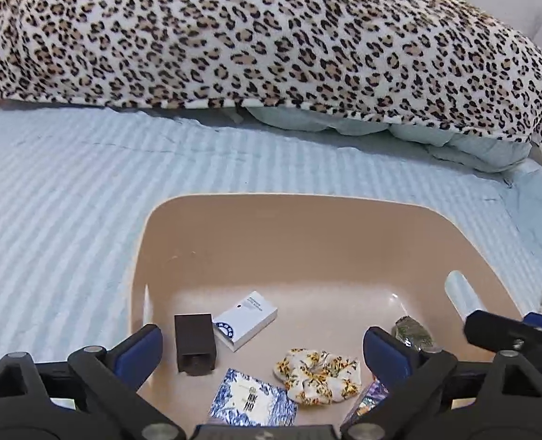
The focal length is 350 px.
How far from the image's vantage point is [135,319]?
183 mm

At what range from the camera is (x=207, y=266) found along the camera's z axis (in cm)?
31.9

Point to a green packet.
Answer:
(412, 332)

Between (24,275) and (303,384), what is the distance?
29.2cm

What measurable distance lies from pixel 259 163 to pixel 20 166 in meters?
0.375

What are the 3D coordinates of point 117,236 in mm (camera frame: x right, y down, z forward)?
(-169, 17, 364)

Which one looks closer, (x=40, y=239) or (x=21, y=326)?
(x=21, y=326)

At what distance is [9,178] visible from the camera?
15.85 inches

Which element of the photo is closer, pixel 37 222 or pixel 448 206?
pixel 37 222

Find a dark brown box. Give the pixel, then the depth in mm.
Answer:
(195,343), 264 mm

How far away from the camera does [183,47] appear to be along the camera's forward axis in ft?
1.733

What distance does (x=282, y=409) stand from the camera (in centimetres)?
24.0

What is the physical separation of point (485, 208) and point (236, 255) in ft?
1.711

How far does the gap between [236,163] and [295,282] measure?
9.53 inches

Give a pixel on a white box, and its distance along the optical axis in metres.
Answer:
(247, 319), 0.310 metres

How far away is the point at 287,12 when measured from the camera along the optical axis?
507mm

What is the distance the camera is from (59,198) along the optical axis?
15.40 inches

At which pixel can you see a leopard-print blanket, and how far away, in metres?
(264, 33), 0.522 metres

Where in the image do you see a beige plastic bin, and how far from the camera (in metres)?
[244,221], 0.302 metres

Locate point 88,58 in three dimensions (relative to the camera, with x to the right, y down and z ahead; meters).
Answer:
(-0.331, -0.303, 0.536)

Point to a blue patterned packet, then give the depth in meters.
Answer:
(252, 403), 0.239 meters

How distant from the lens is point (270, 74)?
1.855 ft

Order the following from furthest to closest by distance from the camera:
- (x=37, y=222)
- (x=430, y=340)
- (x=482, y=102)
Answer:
(x=482, y=102)
(x=37, y=222)
(x=430, y=340)
